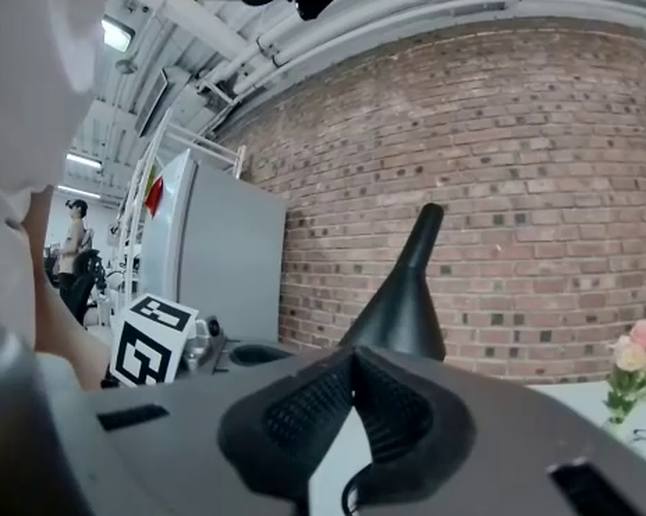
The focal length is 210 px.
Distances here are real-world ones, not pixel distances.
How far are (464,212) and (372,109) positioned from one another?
2.349 ft

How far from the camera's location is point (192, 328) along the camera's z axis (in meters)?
0.200

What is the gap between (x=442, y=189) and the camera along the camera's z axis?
27.55 inches

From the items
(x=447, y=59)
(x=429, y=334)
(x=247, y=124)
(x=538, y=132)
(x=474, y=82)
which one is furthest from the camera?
(x=247, y=124)

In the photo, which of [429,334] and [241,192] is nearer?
[429,334]

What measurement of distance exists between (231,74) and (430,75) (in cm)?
143.0

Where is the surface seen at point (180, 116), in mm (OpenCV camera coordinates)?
(-1550, -1428, 1754)

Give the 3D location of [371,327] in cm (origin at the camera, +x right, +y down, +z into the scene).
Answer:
(5.6, 8.4, 24.4)

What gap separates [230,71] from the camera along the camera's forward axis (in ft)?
3.921

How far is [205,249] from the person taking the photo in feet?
2.455

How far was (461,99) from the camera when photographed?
2.122 feet

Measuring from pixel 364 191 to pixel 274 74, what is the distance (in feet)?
3.866

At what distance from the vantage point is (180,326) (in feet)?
0.597

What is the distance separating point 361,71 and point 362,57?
0.493 feet

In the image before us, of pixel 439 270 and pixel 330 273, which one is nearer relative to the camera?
pixel 439 270

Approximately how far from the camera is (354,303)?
89.1 centimetres

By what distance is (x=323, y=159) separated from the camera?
1.065 metres

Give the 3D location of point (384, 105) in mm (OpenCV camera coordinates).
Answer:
(294, -772, 871)

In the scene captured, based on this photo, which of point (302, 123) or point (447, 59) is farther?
point (302, 123)

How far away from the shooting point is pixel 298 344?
106.4 centimetres

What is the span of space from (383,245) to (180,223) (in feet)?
2.482

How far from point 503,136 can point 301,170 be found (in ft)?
3.327

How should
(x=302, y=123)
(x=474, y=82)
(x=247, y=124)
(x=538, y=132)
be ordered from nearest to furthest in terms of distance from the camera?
(x=538, y=132) < (x=474, y=82) < (x=302, y=123) < (x=247, y=124)
